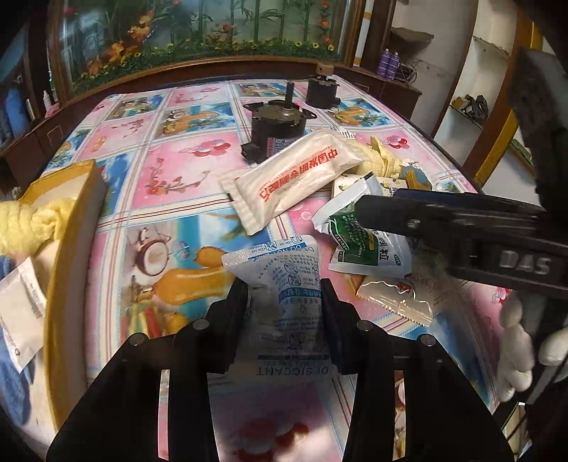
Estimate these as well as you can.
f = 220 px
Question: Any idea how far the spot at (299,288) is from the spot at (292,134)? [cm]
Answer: 15.8 centimeters.

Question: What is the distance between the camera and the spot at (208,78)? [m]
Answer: 0.460 meters.

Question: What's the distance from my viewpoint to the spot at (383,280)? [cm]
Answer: 15.0 centimeters.

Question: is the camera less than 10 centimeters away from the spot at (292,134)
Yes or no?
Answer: No.

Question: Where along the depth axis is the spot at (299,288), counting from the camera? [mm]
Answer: 105 millimeters.

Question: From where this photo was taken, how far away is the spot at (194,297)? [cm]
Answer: 13.9 centimeters.

